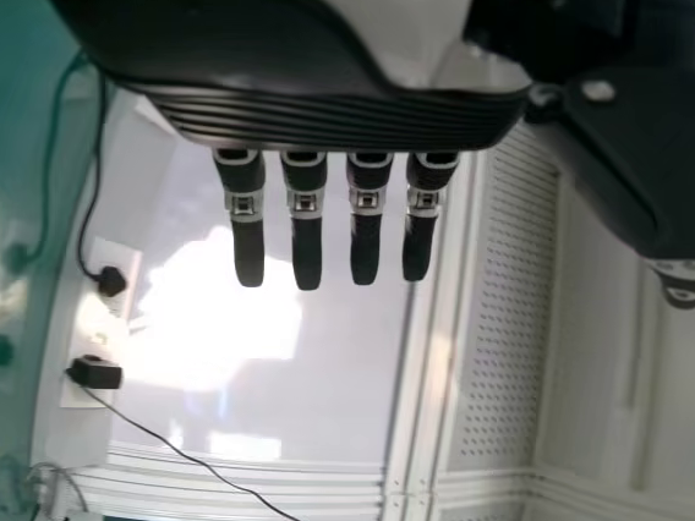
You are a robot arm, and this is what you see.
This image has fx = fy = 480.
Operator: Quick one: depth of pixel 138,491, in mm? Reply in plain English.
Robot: Pixel 138,491 has a depth from the camera of 496 millimetres.
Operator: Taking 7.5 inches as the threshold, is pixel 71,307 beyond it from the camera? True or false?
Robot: true
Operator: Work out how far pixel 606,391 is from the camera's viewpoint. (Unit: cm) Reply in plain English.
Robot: Along the camera's viewing axis, pixel 606,391 is 74.5 centimetres out.
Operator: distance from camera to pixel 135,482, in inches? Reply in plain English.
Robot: The z-distance from the camera to pixel 135,482 is 19.5 inches.
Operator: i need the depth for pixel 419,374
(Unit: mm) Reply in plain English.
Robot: The camera sees pixel 419,374 at a depth of 687 millimetres.
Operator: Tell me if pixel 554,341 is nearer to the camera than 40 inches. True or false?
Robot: true
